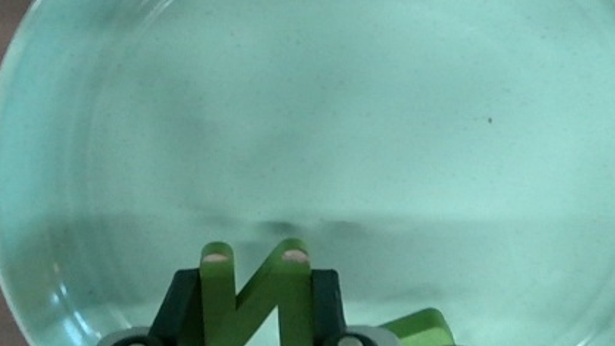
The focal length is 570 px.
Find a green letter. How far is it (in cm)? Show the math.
Location: (253, 302)
Edges: (202, 304), (311, 298)
Size in pixels = sqrt((311 - 202)^2 + (304 - 298)^2) = 109 px
True size: about 2.8 cm
Distance from the camera = focal length * true size / size in pixels = 570 * 2.8 / 109 = 14.6 cm
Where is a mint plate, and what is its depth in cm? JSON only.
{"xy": [436, 33], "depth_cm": 14.9}
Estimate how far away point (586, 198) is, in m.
0.159
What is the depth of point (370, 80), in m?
0.154
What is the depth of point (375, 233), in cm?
16.7
